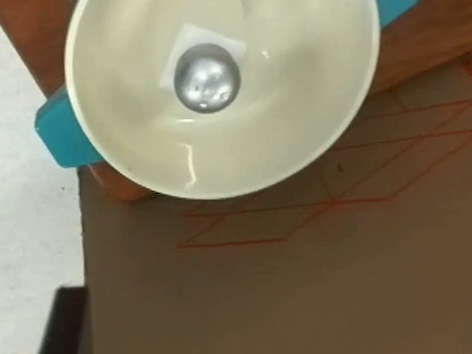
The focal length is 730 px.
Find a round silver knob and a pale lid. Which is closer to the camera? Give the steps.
Round silver knob: pixel (206, 79), depth ≈ 26.8 cm
Pale lid: pixel (284, 123), depth ≈ 30.9 cm
Compare the depths: 26.8 < 30.9
Closer to the camera: round silver knob
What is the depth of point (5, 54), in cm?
111.6
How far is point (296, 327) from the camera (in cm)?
29.1
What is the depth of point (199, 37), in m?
0.278
